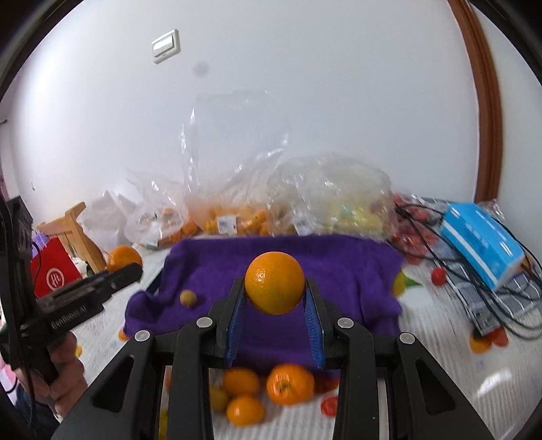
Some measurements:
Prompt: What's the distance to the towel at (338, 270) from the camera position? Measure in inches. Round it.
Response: 12 in

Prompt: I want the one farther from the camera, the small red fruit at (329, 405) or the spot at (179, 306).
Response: The spot at (179, 306)

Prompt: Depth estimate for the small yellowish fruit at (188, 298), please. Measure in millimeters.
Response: 268 mm

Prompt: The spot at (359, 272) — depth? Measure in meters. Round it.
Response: 0.27 m

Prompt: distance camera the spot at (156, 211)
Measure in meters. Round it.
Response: 0.37 m

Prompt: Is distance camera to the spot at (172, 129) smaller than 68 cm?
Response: Yes

